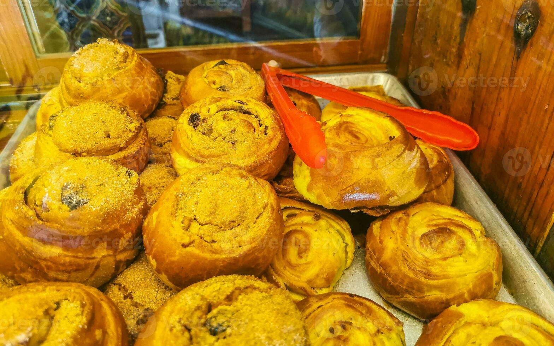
Query: Tell me how far into the scene the spot at 428,251 sits, measured from the camera. Reply in plain English.
Result: 40.9cm.
Query: How far is the golden brown pastry at 227,316 to the spot at 352,275? Reply in plain English.
Result: They're about 17.4cm apart.
Query: Distance, the spot at 16,232 to the spot at 428,251? Reply in plain English.
Result: Around 31.8cm, point to point.
